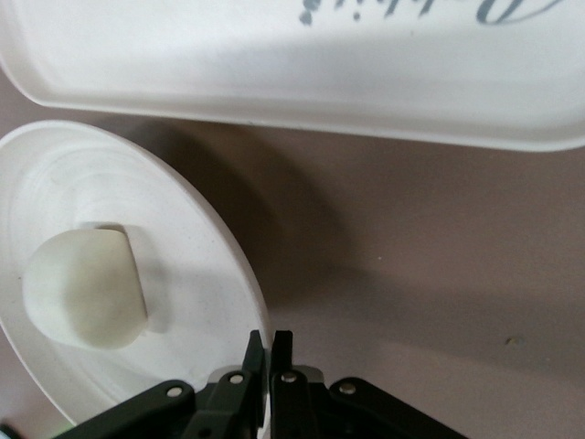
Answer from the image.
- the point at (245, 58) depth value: 15.0 cm.
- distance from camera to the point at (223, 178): 18.5 cm.
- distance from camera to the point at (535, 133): 11.3 cm.
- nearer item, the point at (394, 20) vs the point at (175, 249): The point at (394, 20).
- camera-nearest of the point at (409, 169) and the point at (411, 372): The point at (409, 169).
